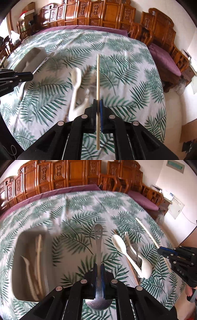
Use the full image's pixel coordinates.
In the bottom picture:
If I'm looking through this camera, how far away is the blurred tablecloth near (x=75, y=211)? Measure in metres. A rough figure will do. 0.33 metres.
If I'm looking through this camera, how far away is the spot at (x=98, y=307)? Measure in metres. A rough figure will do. 0.09 metres.
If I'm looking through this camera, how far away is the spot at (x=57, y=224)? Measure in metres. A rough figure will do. 0.28 metres.
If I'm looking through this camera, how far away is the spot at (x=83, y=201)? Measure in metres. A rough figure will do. 0.40 metres.
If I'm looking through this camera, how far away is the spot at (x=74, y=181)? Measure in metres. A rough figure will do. 0.88 metres.
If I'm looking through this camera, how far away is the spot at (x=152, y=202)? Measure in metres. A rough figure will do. 0.98 metres.
